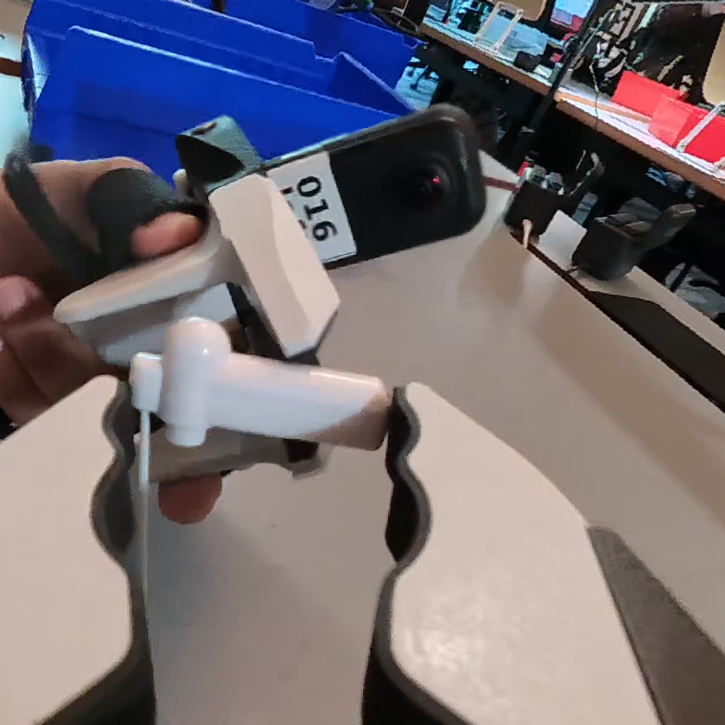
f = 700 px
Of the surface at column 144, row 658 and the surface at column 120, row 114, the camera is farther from the surface at column 120, row 114.
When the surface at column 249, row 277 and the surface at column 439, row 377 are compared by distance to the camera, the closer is the surface at column 249, row 277.
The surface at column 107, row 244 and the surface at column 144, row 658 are 0.136 meters apart.
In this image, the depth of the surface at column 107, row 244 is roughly 0.181 meters.
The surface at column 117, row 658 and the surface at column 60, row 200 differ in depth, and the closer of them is the surface at column 117, row 658.
